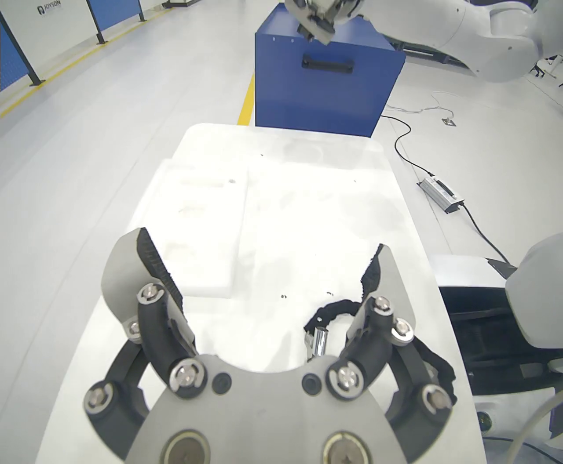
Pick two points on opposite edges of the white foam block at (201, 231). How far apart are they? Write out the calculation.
Physical size ≈ 19.2 cm
Endpoints: (138, 222), (239, 238)
Apparent size = √((239 - 138)² + (238 - 222)²) = 102 px
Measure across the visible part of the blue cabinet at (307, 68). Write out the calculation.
Physical size ≈ 40.2 cm
Endpoints: (255, 63), (397, 77)
Apparent size = √((397 - 255)² + (77 - 63)²) = 143 px
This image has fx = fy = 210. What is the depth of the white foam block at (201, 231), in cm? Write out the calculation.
Distance = focal length × physical size / apparent size = 210 × 19.2 / 102 = 39.5 cm
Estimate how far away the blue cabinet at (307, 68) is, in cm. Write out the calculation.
Distance = focal length × physical size / apparent size = 210 × 40.2 / 143 = 59.0 cm
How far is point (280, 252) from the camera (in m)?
0.407
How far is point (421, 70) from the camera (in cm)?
277.5
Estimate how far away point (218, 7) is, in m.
4.463
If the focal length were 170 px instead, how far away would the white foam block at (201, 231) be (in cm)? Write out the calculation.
Distance = focal length × physical size / apparent size = 170 × 19.2 / 102 = 32.0 cm
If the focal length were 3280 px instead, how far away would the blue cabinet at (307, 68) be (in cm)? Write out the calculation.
Distance = focal length × physical size / apparent size = 3280 × 40.2 / 143 = 922.1 cm
